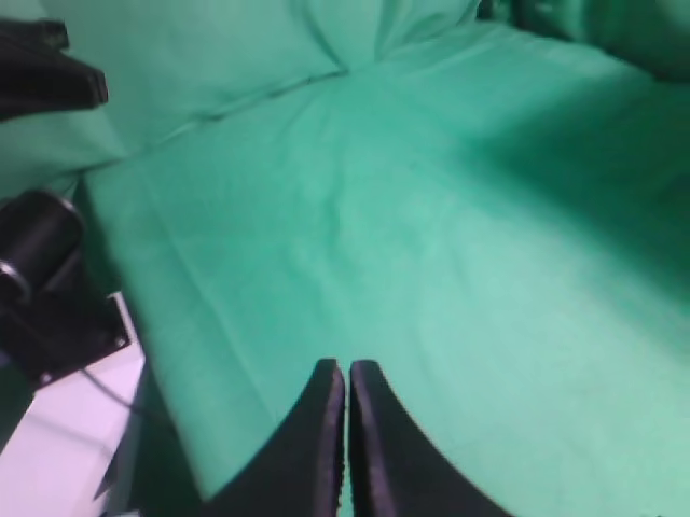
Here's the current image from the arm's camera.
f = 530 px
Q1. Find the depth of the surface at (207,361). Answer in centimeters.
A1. 48.0

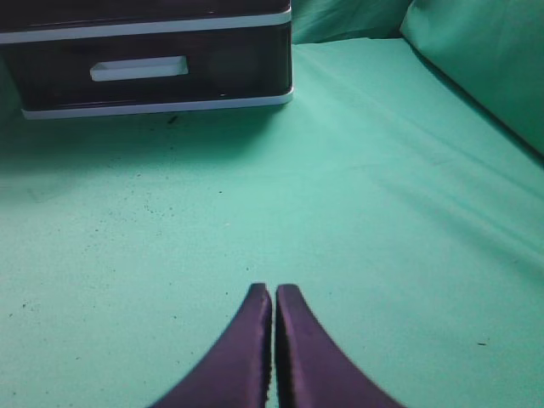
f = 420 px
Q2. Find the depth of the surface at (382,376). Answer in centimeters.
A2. 23.3

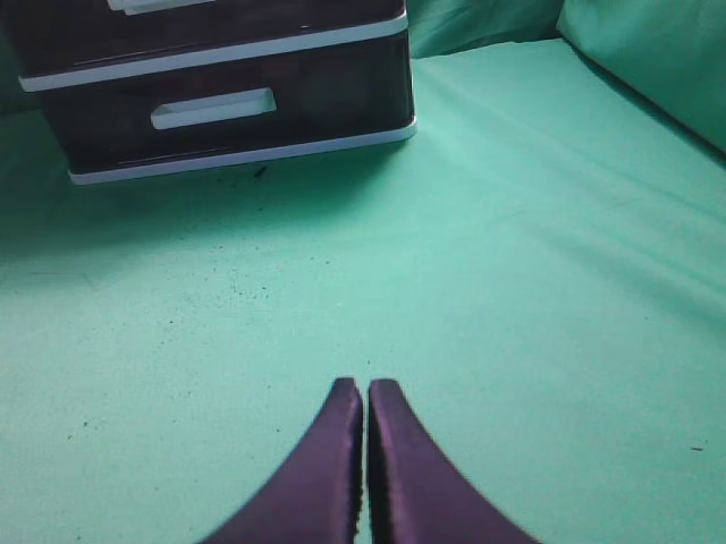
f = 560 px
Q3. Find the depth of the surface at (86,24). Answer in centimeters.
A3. 44.1

